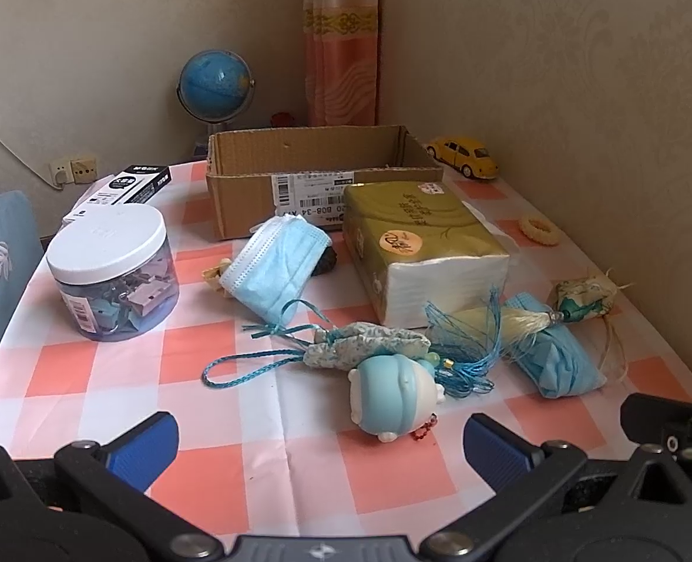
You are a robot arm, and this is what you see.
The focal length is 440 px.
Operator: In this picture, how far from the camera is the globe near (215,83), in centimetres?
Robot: 105.5 centimetres.
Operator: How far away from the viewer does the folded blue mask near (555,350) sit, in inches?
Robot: 10.3 inches.
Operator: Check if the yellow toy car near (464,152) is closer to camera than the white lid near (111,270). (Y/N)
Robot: N.
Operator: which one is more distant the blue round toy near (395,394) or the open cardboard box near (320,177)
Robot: The open cardboard box.
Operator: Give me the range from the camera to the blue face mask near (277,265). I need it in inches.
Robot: 12.4 inches.
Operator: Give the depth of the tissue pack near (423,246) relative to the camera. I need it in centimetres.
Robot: 30.2 centimetres.
